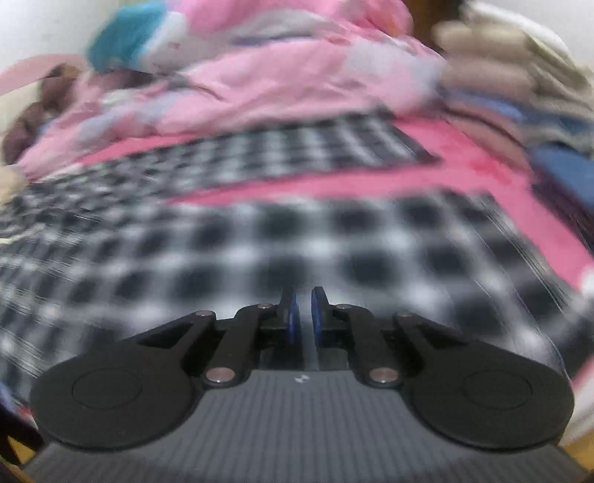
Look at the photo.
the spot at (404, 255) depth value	8.1in
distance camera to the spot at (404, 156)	14.2in
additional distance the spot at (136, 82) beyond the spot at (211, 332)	26.9in
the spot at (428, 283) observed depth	7.1in
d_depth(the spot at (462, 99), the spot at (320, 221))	7.0in
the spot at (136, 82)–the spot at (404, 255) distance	41.2in
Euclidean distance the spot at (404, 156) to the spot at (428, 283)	9.2in
